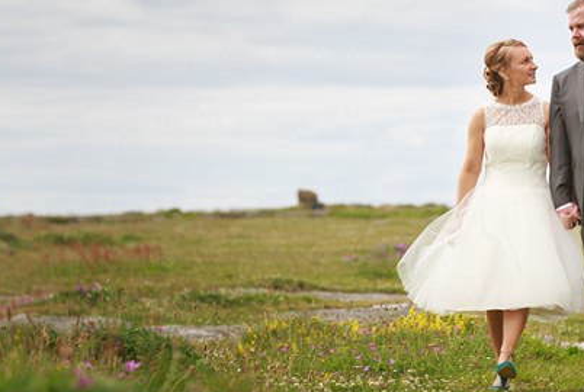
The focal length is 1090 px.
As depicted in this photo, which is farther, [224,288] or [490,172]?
[224,288]

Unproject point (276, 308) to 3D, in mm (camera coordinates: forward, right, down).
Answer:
(17064, -229, 1749)

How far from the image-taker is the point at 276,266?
82.4 feet

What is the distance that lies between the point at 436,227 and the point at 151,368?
9.88ft

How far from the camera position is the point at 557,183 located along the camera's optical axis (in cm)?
935

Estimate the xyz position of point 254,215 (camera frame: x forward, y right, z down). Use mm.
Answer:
(47367, -1584, 843)

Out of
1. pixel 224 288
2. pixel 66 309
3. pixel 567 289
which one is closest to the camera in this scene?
pixel 567 289

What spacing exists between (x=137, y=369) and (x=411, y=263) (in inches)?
109

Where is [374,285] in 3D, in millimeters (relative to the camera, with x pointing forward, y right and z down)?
(21462, 1622, 1760)

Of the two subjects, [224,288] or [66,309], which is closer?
[66,309]

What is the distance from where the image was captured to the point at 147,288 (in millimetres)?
20228

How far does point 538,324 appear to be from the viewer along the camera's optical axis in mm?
14761

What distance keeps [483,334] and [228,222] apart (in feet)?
104

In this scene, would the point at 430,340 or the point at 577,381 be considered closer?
the point at 577,381

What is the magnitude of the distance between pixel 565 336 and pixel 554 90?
4729mm

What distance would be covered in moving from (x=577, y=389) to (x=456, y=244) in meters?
1.63

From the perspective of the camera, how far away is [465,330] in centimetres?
1254

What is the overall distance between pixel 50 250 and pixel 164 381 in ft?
74.7

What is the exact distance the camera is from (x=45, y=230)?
41.3 metres

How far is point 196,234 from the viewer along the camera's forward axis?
37406mm

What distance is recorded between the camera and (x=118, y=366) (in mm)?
9005

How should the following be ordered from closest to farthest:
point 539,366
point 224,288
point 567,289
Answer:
point 567,289 < point 539,366 < point 224,288

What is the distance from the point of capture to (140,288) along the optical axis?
2021 centimetres
